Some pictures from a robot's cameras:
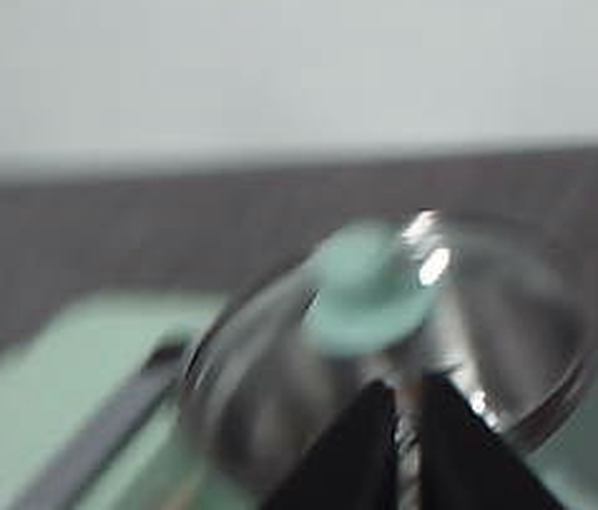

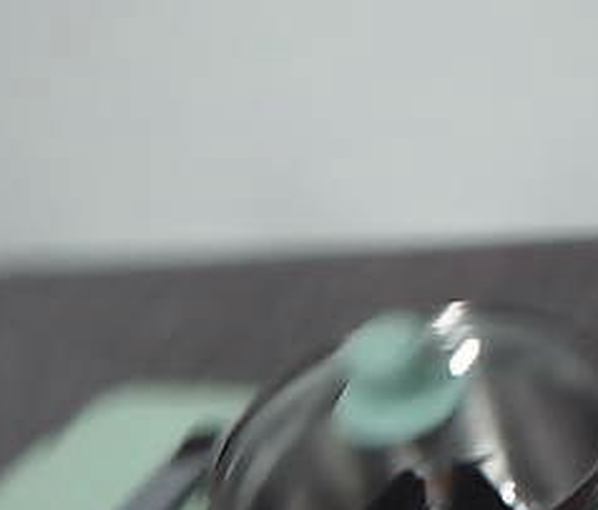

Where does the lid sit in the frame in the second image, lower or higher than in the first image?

Lower

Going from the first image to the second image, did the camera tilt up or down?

Up

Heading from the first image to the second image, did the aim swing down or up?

Up

